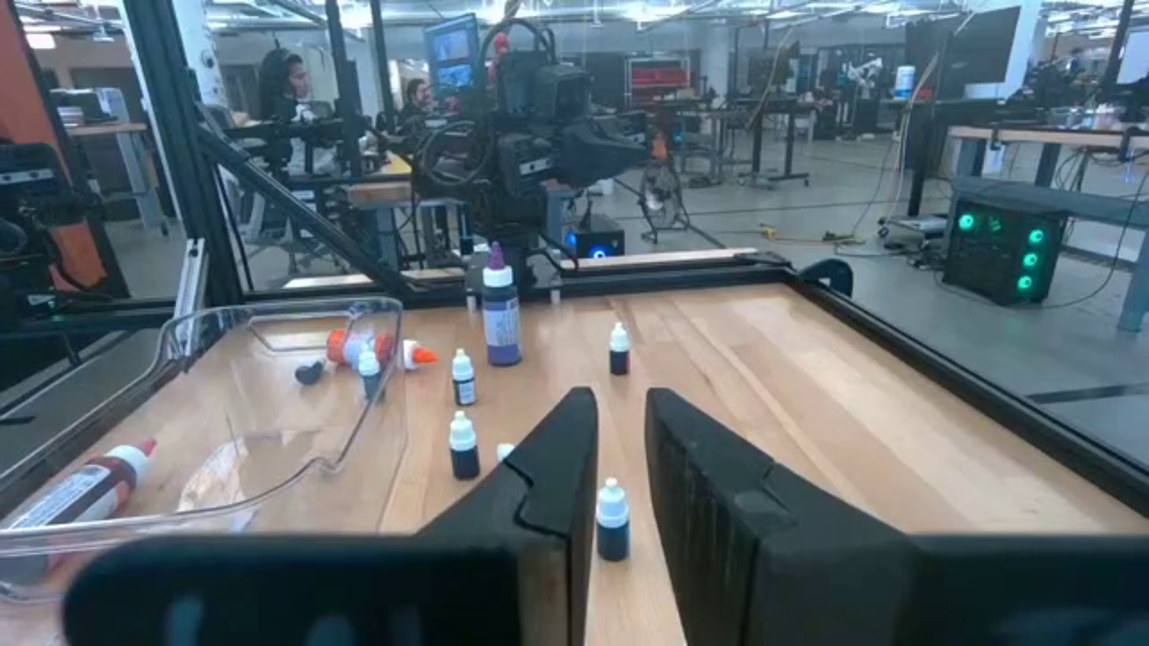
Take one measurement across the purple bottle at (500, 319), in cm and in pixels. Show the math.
Real size ≈ 12.0 cm
Opposite edges: (496, 243), (503, 364)
Size in pixels = √((503 - 496)² + (364 - 243)²) = 121 px
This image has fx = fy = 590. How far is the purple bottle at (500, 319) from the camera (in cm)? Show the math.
Depth = focal length × real size / size in pixels = 590 × 12.0 / 121 = 58.5 cm
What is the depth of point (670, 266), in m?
0.83
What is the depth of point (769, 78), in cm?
445.0
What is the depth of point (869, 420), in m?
0.46
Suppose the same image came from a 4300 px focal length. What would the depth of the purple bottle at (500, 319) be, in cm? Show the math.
Depth = focal length × real size / size in pixels = 4300 × 12.0 / 121 = 426.4 cm
